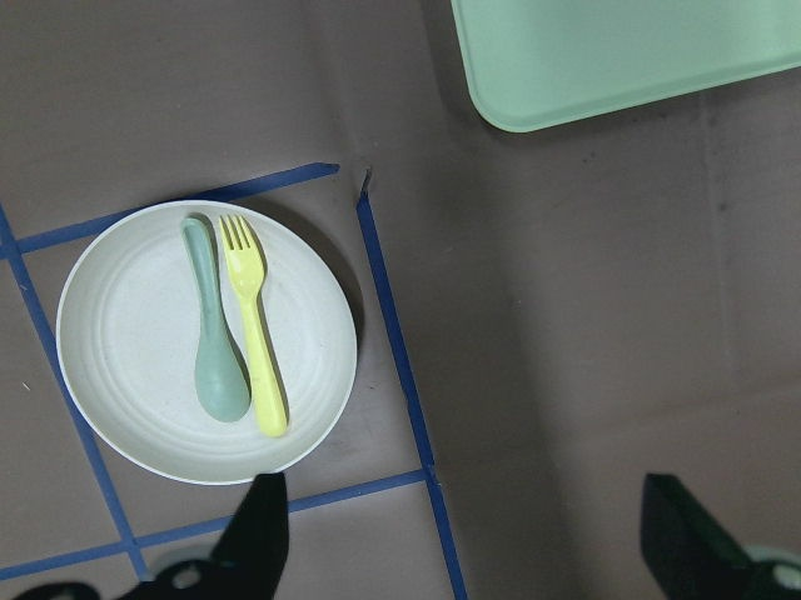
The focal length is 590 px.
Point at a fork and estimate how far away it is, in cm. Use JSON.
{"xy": [253, 339], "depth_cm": 41.0}
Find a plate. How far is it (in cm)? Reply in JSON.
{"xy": [125, 355], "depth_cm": 42.0}
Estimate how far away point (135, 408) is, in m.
0.432
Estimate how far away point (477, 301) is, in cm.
42.2
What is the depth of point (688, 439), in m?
0.454
